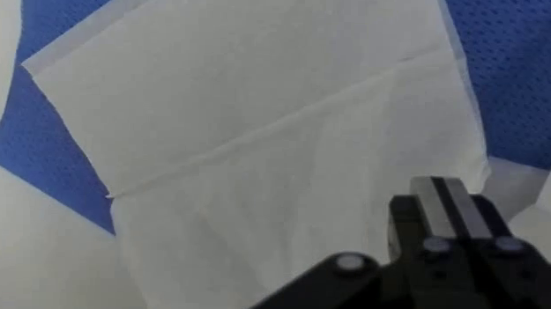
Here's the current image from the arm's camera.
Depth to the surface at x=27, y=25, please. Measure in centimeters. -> 27.9
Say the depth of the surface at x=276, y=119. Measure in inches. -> 9.8
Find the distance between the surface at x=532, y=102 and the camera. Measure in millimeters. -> 213
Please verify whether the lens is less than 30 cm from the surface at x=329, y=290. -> Yes.
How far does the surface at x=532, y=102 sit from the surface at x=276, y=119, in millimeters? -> 99
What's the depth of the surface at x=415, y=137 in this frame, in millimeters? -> 231
